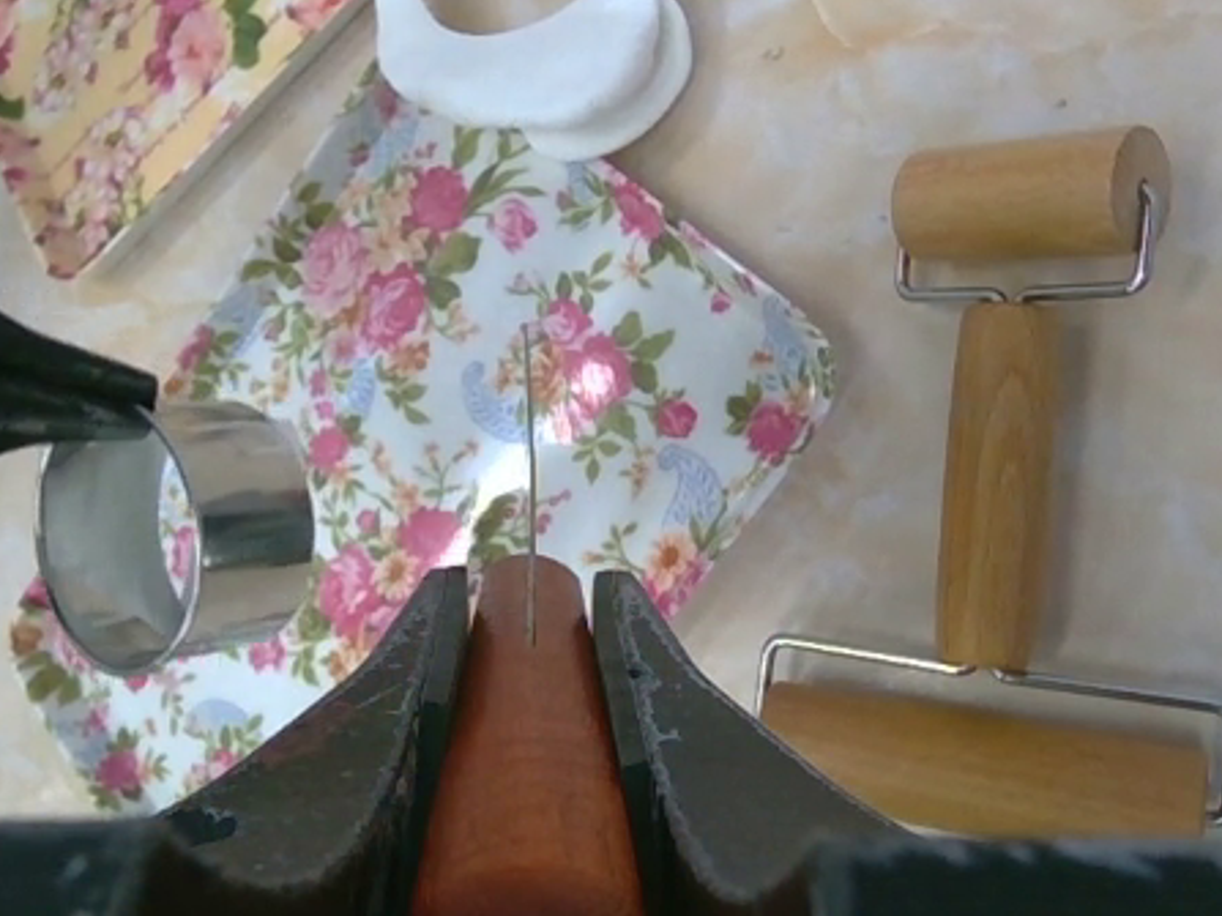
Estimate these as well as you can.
To centre the brown wooden handle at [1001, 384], which direction would be counterproductive to pan, left or right? Answer: left
Is it false that the brown wooden handle sits right of the photo's centre? Answer: no
